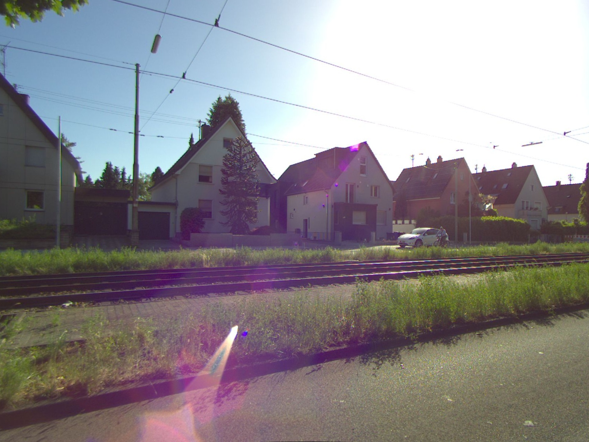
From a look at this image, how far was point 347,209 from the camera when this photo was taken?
35135 mm

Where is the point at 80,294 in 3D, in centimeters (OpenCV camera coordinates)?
(-477, 159, 828)

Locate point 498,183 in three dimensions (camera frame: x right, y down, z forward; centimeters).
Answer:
(3189, -567, 5540)

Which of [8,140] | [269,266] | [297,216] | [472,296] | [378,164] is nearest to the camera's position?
[472,296]

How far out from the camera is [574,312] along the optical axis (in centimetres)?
653

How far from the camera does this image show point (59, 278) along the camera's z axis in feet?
34.2

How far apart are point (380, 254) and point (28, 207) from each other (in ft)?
76.4

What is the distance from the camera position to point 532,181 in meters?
54.0

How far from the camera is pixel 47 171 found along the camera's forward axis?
2510 centimetres

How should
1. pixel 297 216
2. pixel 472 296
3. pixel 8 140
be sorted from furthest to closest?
pixel 297 216
pixel 8 140
pixel 472 296

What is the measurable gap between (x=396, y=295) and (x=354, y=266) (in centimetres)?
890

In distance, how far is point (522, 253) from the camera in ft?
71.1

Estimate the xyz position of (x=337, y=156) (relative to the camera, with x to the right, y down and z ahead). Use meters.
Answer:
(4.62, -6.59, 38.42)

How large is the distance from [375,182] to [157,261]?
3038 centimetres

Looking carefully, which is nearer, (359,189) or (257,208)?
(257,208)

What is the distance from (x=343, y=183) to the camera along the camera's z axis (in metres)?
36.8

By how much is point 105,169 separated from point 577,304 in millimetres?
83333

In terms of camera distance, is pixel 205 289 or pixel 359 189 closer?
pixel 205 289

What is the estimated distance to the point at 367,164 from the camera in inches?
1507

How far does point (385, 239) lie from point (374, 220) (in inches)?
290

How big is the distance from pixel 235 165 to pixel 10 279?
18887 mm

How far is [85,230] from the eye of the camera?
27341 mm

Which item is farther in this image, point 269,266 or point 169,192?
point 169,192
